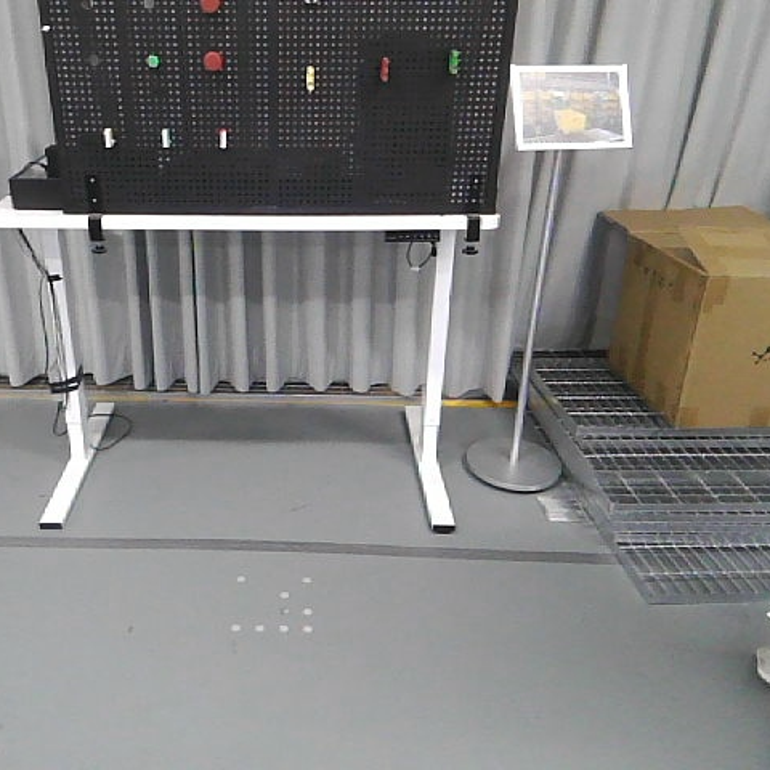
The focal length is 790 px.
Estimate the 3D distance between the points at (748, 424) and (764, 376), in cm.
15.1
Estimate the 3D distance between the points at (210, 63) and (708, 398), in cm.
155.7
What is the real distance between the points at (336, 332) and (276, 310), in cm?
23.1
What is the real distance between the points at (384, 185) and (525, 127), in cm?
43.5
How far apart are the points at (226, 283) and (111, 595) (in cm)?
113.3
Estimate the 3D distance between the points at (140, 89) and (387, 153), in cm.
55.5
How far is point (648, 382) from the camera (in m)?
2.295
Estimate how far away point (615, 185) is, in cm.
258.9
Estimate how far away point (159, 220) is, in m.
1.802
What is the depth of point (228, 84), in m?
1.671
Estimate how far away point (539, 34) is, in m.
2.281
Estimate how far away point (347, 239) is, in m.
2.609
